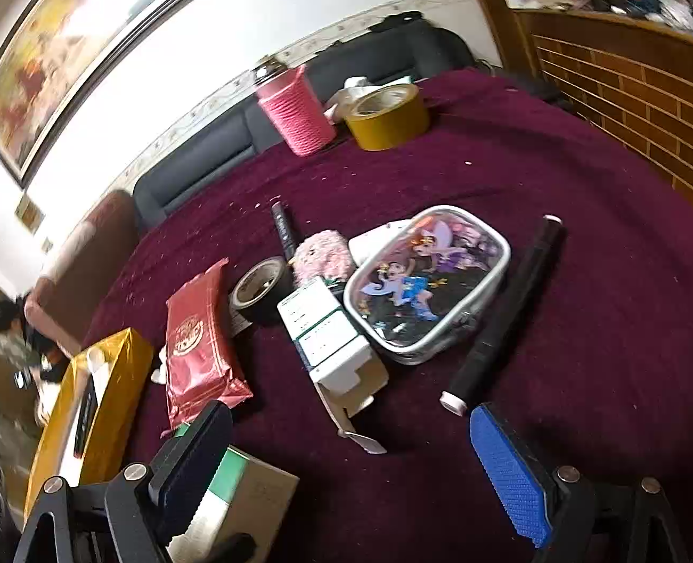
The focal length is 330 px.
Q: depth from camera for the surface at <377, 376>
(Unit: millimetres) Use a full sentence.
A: The distance from the camera to the surface at <377, 376> is 170 millimeters.
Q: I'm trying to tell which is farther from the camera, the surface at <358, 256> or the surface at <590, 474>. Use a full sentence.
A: When the surface at <358, 256> and the surface at <590, 474> are compared by camera distance, the farther is the surface at <358, 256>.
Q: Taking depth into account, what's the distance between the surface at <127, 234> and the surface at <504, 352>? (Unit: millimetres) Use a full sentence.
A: The distance of the surface at <127, 234> from the surface at <504, 352> is about 1982 millimeters.
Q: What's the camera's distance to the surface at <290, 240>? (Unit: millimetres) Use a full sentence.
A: From the lens, the surface at <290, 240> is about 315 millimeters away.
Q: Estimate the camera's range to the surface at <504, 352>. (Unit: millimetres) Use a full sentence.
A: From the viewpoint of this photo, the surface at <504, 352> is 158 millimeters away.
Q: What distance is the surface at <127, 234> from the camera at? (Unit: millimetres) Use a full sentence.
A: The distance between the lens and the surface at <127, 234> is 1572 millimeters.
